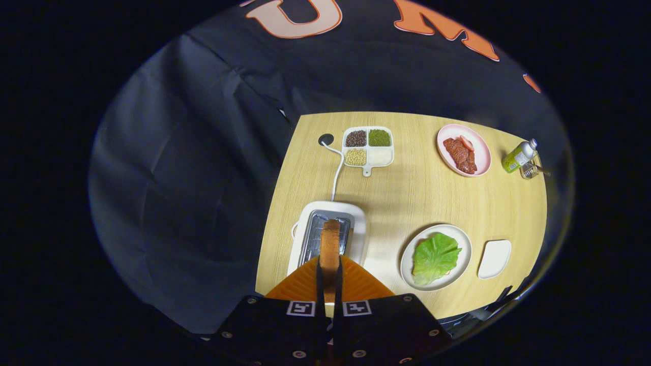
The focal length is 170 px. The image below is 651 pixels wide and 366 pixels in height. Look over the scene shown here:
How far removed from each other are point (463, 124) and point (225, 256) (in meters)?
1.29

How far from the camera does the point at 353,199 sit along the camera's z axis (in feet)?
1.50

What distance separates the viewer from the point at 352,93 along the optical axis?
2.055ft

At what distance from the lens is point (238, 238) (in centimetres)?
78.3

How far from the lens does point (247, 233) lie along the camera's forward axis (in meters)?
0.84

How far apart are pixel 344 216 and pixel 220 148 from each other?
0.75m

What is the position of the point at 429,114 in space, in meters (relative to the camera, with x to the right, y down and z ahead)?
(0.420, -0.367, 0.552)

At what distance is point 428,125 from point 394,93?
21.5 cm

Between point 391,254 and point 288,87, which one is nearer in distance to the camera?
point 391,254

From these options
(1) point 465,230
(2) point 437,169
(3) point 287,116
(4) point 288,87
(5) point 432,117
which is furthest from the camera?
(3) point 287,116

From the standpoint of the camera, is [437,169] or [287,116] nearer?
[437,169]

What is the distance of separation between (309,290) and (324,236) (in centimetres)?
4.8

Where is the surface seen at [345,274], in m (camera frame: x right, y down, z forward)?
(0.010, 0.070, 0.104)

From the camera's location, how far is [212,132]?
0.61m

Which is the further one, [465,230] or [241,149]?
[241,149]

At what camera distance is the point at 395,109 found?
0.62m

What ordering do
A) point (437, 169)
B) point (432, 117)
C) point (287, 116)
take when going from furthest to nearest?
point (287, 116), point (432, 117), point (437, 169)

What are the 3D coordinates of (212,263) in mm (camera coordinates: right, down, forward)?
(-589, 423, 598)

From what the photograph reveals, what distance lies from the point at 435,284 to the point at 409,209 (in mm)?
251

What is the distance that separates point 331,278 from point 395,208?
0.35 meters

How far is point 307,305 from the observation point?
0.208 ft

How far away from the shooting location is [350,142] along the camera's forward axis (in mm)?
514

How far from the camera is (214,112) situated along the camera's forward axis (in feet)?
1.85
